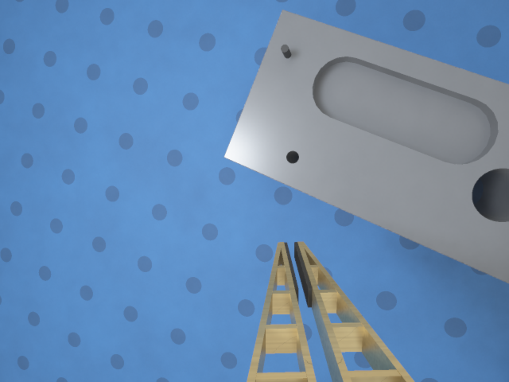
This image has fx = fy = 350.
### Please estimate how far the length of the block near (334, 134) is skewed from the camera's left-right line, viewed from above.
23 deg

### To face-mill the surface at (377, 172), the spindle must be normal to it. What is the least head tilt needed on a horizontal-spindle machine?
90 deg

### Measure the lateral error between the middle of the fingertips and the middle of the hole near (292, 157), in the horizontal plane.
4 cm

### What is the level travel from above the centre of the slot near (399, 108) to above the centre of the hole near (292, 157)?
7 cm

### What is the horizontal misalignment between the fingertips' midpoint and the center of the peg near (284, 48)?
11 cm

